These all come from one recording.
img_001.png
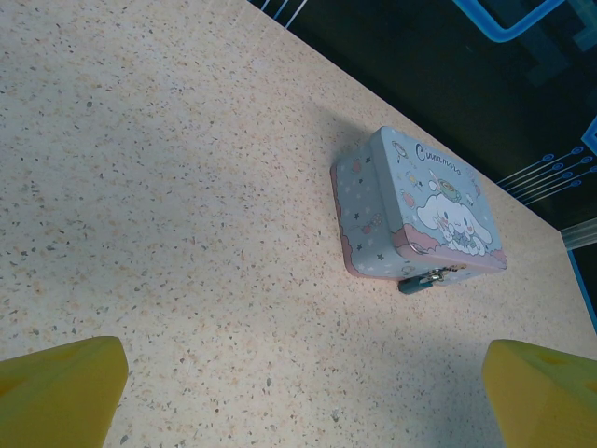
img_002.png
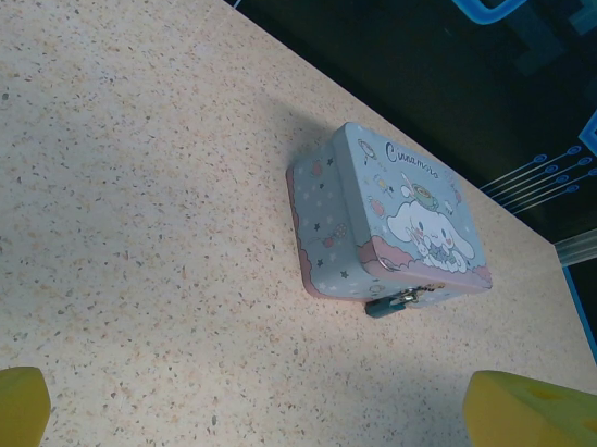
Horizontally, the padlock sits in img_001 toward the right.
